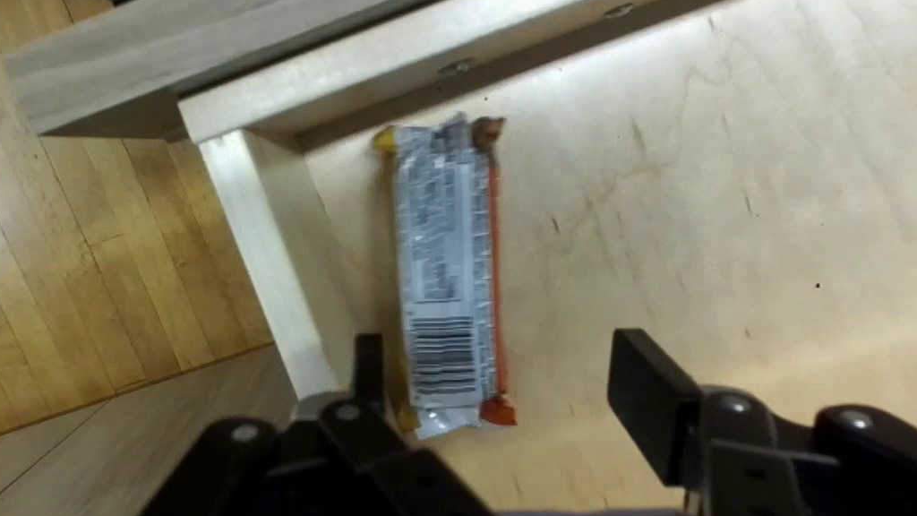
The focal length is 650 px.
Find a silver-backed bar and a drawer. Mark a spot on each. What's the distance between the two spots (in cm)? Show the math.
Silver-backed bar: pixel (441, 268), depth ≈ 24.1 cm
Drawer: pixel (680, 223), depth ≈ 26.1 cm
Offset across the image ≈ 9.9 cm
Depth offset = 26.1 - 24.1 = 2.0 cm
Distance = √(offset across the image² + depth offset²) = √(9.9² + 2.0²) = 10.1 cm
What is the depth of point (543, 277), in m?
0.269
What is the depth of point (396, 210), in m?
0.241
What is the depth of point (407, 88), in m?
0.228
